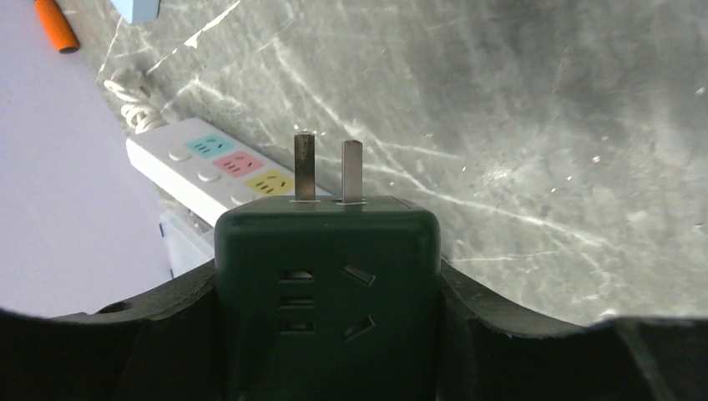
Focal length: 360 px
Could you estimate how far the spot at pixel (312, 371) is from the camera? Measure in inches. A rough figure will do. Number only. 3
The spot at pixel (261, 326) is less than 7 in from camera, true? Yes.
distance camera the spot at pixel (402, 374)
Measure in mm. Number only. 88
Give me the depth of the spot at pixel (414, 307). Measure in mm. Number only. 87
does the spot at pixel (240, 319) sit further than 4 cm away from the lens Yes.
